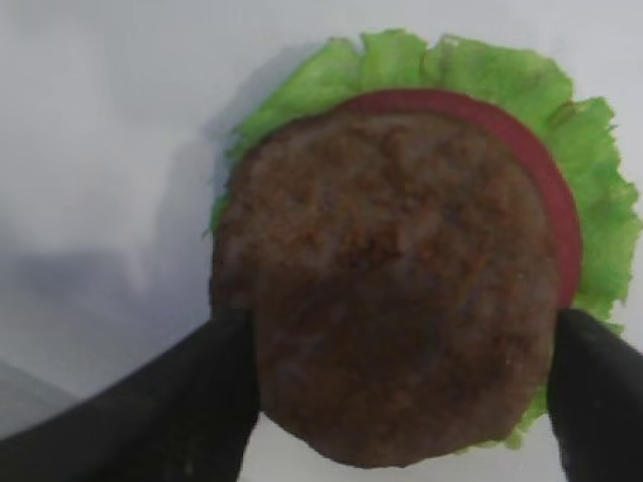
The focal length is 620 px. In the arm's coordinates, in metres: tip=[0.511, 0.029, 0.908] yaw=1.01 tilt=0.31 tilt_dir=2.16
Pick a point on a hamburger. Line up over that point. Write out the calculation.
Hamburger: at (406, 272)
Where the gripper would land: (390, 319)
Gap right in the picture: about 0.003 m
Gap up in the picture: about 0.012 m
Picture right, in the arm's axes = (cos(yaw), sin(yaw)) = (cos(1.01), sin(1.01)) = (0.532, 0.847)
Picture up, in the arm's axes = (-sin(yaw), cos(yaw)) = (-0.847, 0.532)
Move = gap right * picture right + gap up * picture up = 0.003 * (0.532, 0.847) + 0.012 * (-0.847, 0.532) = (-0.009, 0.009) m
New position = tip + move = (0.511, 0.029) + (-0.009, 0.009) = (0.502, 0.038) m
Distance to move = sqrt((-0.009)^2 + 0.009^2) = 0.013 m
Lined up already (within 0.02 m)? 0.013 < 0.02, so yes
